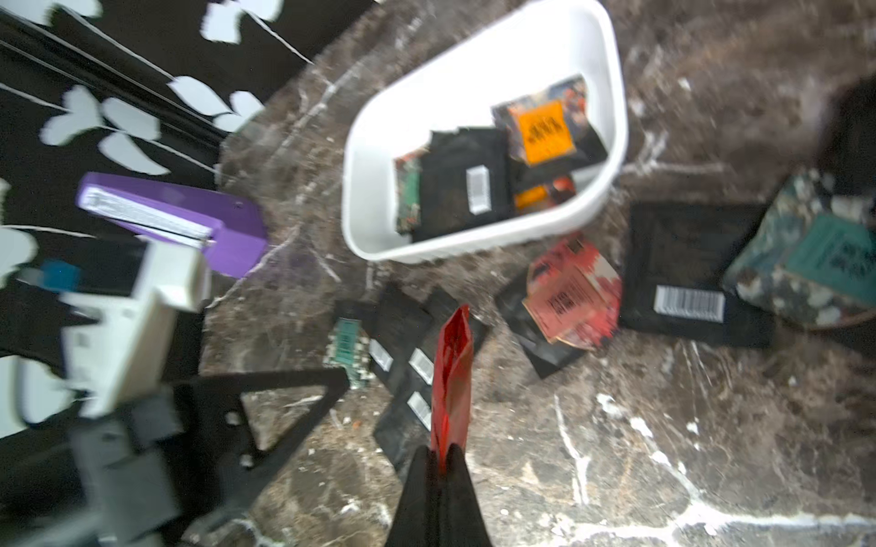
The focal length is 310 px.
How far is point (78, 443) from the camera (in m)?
0.113
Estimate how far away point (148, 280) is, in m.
0.144
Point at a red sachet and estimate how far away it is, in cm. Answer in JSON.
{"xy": [445, 424], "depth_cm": 9.3}
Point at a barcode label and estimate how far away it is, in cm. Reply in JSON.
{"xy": [680, 302], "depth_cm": 20.5}
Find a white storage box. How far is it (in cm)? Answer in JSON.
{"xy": [552, 42], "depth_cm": 24.6}
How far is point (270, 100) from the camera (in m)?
0.587
